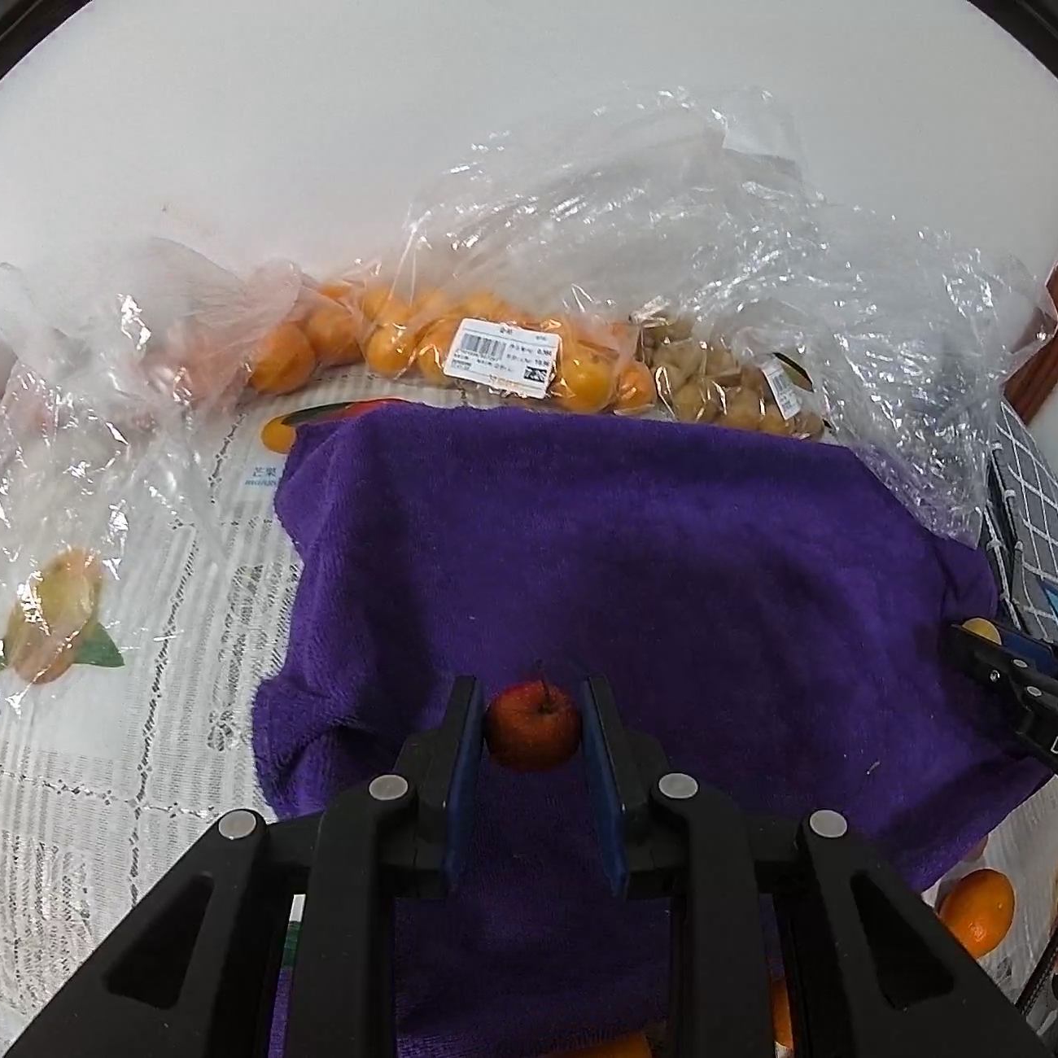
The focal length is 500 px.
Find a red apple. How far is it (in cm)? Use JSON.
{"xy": [531, 721], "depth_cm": 11.0}
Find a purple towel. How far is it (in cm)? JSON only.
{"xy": [762, 604], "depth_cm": 19.6}
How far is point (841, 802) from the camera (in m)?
0.144
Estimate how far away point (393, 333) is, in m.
0.253
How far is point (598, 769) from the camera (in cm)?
8.8
